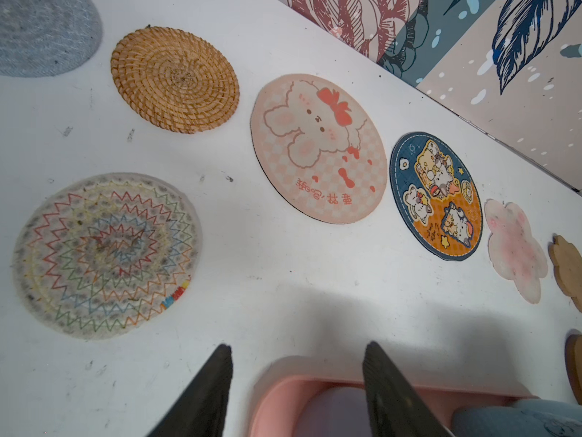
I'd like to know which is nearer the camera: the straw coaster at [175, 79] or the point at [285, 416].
The point at [285, 416].

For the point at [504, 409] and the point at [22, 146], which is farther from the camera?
The point at [504, 409].

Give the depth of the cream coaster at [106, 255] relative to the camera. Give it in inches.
6.8 in.

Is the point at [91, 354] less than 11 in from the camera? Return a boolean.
True

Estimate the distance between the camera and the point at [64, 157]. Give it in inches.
7.1 in.

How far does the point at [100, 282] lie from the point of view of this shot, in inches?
6.6 in.

